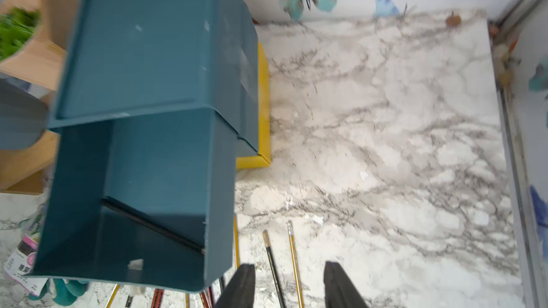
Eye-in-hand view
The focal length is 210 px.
How far ahead of your fingertips is the gold pencil at pixel (291, 235), counting only the way the gripper faces (mm)? No need to be exact. Format: JSON
Answer:
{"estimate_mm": 202}
How far is the black pencil at pixel (266, 237) from the end of the gripper fingers (mm)? No need to be exact. Format: JSON
Answer:
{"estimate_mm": 281}
Work out how far left or right the gold pencil at pixel (291, 235) is from the claw. Give it in mm. No need to be exact. Format: JSON Use signs: + is right.
Answer:
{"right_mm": 11}
